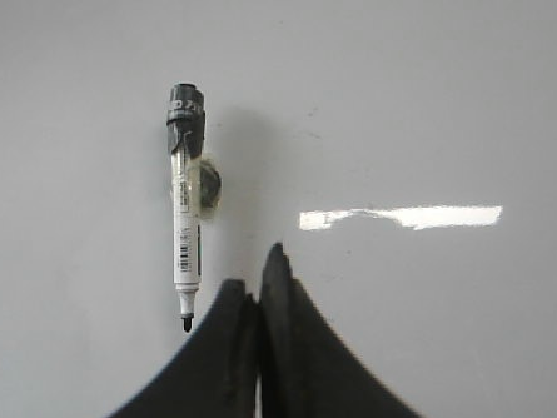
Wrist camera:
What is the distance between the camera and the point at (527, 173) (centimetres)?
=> The point at (527, 173) sits 37.2 cm from the camera.
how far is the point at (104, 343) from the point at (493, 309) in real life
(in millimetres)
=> Straight-line distance, the point at (493, 309) to the point at (104, 343): 227 mm.
